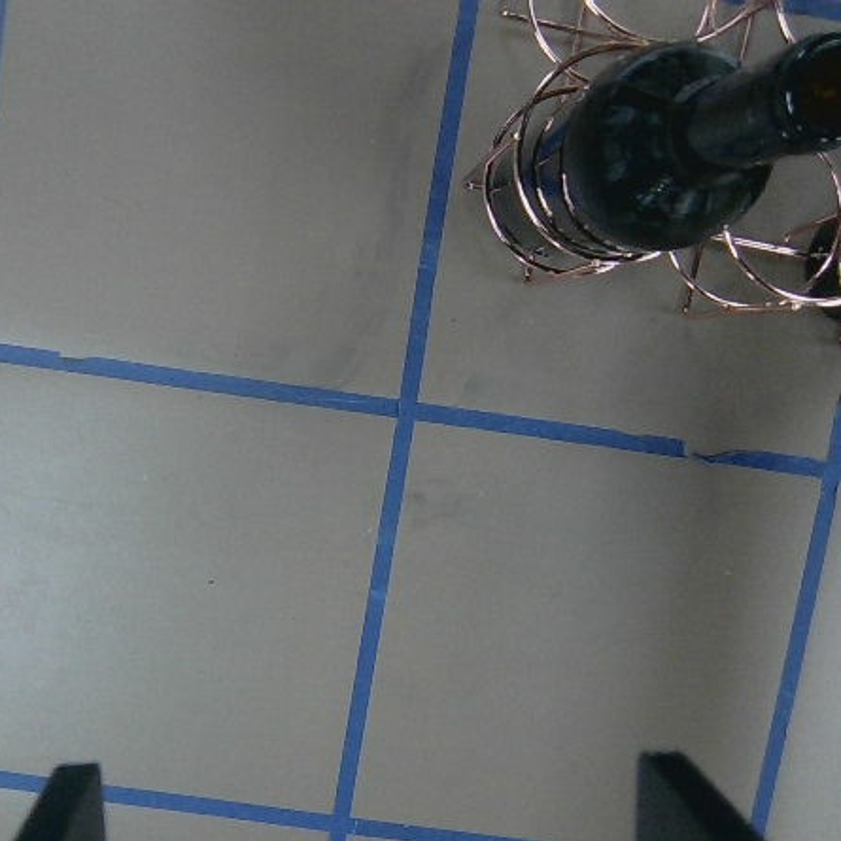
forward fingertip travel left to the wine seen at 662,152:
141 mm.
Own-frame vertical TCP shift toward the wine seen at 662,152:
Up.
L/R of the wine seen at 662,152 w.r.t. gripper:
Right.
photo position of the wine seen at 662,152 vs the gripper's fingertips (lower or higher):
Higher.
